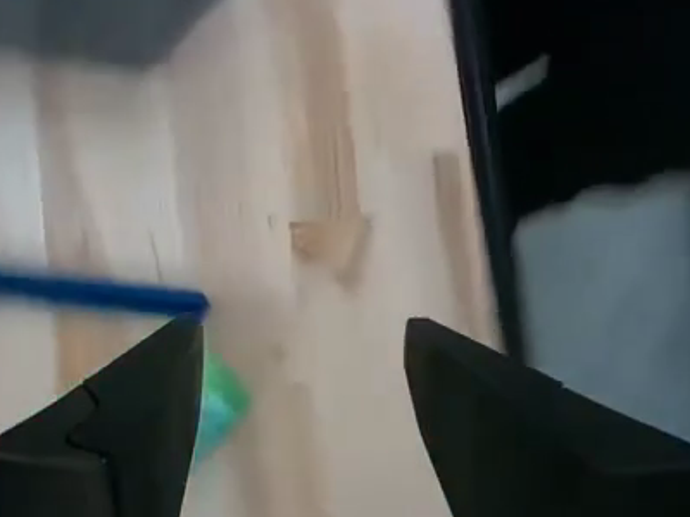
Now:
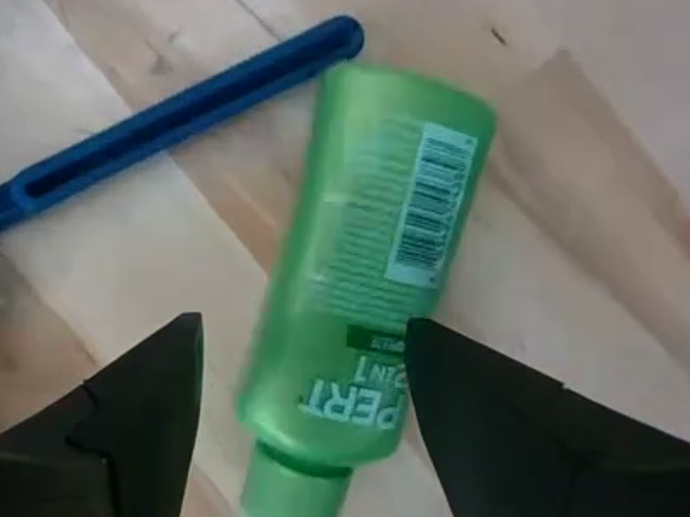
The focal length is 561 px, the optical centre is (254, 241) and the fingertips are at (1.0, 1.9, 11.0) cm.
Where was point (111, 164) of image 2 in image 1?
[11, 291]
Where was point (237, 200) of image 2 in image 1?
[72, 359]
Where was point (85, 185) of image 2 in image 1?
out of view
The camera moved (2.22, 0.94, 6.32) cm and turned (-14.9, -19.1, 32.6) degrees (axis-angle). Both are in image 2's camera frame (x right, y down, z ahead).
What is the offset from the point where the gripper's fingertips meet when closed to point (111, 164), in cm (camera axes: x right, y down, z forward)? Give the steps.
Match in image 1: (11, 291)
Lens distortion: small
Corrected for the turn = (11, 291) rotated by (14.9, 19.1, -32.6) degrees = (224, 216)
Disparity in x = 224 − 111 = 113 px
Pixels from centre = 224 − 254 = -30 px
Depth = (focal length × move right − pixels from centre × move ahead) ÷ disparity = (561 × 2.22 − (-30) × 6.32) ÷ 113 = (1245.42 − (-189.6)) ÷ 113 = 1435.02 ÷ 113 = 12.7 cm
Right of the camera = (x − centre x) × depth ÷ focal length = (111 − 254) × 12.7 ÷ 561 = -3.2 cm
Down from the camera = (y − centre y) × depth ÷ focal length = (164 − 241) × 12.7 ÷ 561 = -1.7 cm
Offset = (right, down, depth) − fingertips = (-3.2, -1.7, 12.7) − (1.0, 1.9, 11.0) = (-4.2, -3.6, 1.7) cm
Would closing now pinch that exact spot? no
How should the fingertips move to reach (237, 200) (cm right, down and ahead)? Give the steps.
Match in image 1: (72, 359)
Lens distortion: small
Corrected for the turn = (72, 359) rotated by (14.9, 19.1, -32.6) degrees = (305, 240)
Disparity in x = 305 − 237 = 68 px
Pixels from centre = 305 − 254 = 51 px
Depth = (focal length × move right − pixels from centre × move ahead) ÷ disparity = (561 × 2.22 − 51 × 6.32) ÷ 68 = (1245.42 − 322.32) ÷ 68 = 923.1 ÷ 68 = 13.6 cm
Right of the camera = (x − centre x) × depth ÷ focal length = (237 − 254) × 13.6 ÷ 561 = -0.4 cm
Down from the camera = (y − centre y) × depth ÷ focal length = (200 − 241) × 13.6 ÷ 561 = -1.0 cm
Offset = (right, down, depth) − fingertips = (-0.4, -1.0, 13.6) − (1.0, 1.9, 11.0) = (-1.4, -2.9, 2.6) cm
Would closing now pinch that exact spot? no
